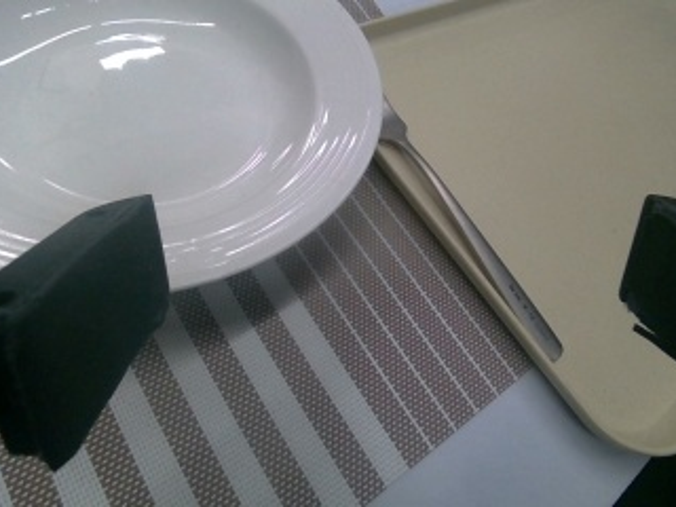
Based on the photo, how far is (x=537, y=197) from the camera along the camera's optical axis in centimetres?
24.6

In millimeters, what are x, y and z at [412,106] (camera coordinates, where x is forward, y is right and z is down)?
(261, 43, -84)

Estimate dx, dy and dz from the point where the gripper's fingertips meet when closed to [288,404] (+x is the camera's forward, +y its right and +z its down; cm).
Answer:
(6.9, -3.0, 6.2)

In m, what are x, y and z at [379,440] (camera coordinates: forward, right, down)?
(0.175, 0.016, 0.072)

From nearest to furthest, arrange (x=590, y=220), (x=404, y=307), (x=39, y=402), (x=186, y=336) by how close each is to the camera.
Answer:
(x=39, y=402), (x=186, y=336), (x=404, y=307), (x=590, y=220)

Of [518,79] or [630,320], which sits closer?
[630,320]

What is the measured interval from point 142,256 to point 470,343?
0.516 feet

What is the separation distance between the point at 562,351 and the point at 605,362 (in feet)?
0.073

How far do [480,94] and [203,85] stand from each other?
0.161m

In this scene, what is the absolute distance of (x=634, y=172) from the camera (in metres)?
0.270

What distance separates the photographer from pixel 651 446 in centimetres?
18.6

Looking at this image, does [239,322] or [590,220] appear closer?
[239,322]

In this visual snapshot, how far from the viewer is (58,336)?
0.063 metres

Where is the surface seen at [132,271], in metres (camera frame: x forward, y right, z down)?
(0.077, -0.034, 0.003)

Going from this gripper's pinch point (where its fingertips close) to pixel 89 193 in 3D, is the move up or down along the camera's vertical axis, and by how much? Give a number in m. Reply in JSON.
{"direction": "up", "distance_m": 0.021}

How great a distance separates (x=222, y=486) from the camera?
160mm

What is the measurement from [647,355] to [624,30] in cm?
26.9

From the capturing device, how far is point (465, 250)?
0.723 ft

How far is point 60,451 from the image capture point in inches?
2.50

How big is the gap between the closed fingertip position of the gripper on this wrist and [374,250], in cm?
10.8

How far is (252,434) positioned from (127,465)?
1.64 inches

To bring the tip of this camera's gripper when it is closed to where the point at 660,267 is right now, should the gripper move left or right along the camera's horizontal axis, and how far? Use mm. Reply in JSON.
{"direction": "right", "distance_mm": 45}

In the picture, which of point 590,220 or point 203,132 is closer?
point 203,132

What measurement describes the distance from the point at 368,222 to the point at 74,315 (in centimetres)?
16.6

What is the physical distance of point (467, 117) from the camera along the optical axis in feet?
0.870

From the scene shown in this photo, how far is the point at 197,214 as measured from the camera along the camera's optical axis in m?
0.198

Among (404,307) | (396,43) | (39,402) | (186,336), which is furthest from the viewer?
(396,43)
